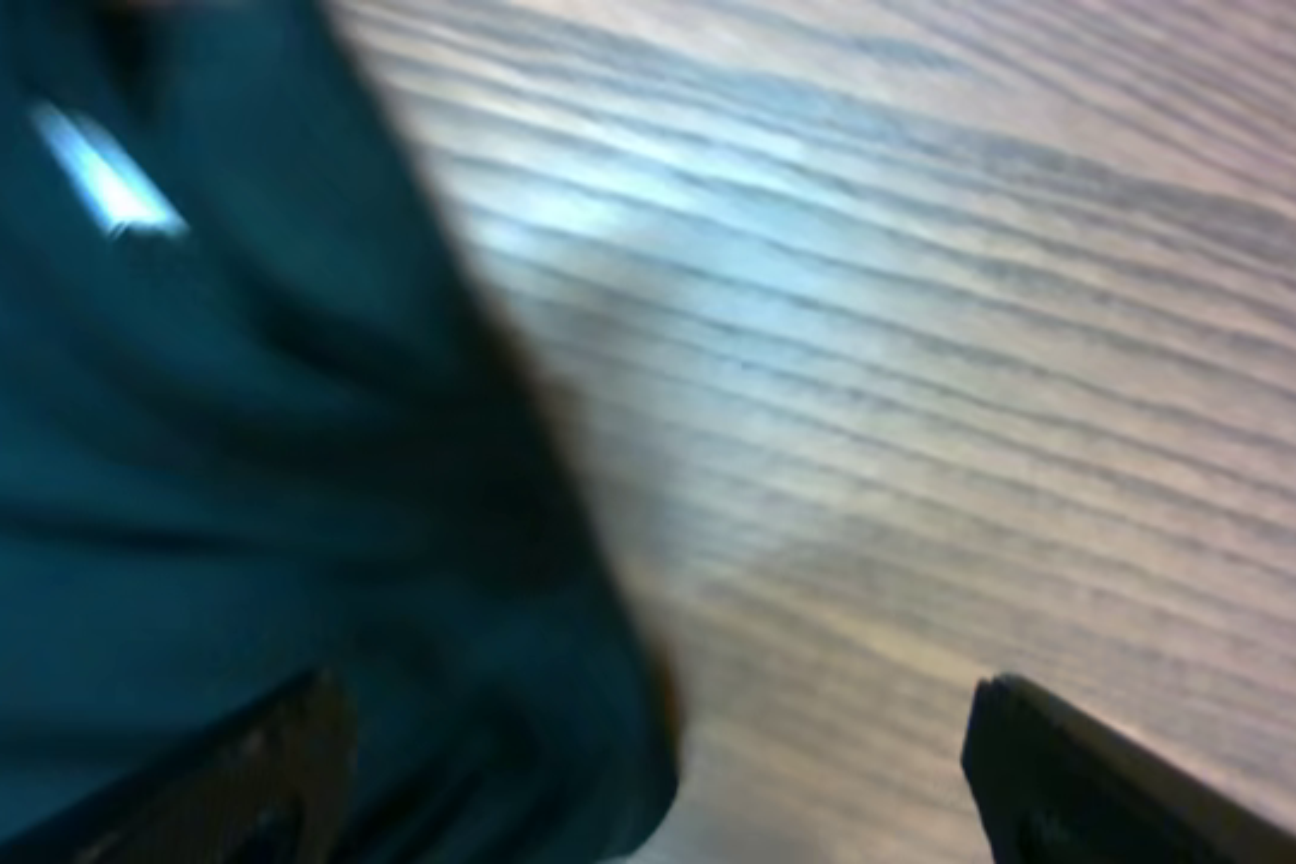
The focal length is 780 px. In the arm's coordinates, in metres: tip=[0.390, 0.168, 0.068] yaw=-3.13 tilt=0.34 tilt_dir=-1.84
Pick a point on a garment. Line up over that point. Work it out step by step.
Garment: pixel (236, 493)
Where the gripper would land: (625, 553)
Error right in the picture: about -0.082 m
Error up in the picture: about 0.013 m
Picture right, in the arm's axes = (cos(yaw), sin(yaw)) = (cos(-3.13), sin(-3.13)) = (-1.000, -0.012)
Picture up, in the arm's axes = (-sin(yaw), cos(yaw)) = (0.012, -1.000)
Move = error right * picture right + error up * picture up = -0.082 * (-1.000, -0.012) + 0.013 * (0.012, -1.000) = (0.082, -0.012) m
Goal = tip + move = (0.390, 0.168) + (0.082, -0.012) = (0.472, 0.156) m
Length of the move = sqrt(0.082^2 + (-0.012)^2) = 0.083 m
Lined up before moving (within 0.02 m)? 0.083 >= 0.02, so no
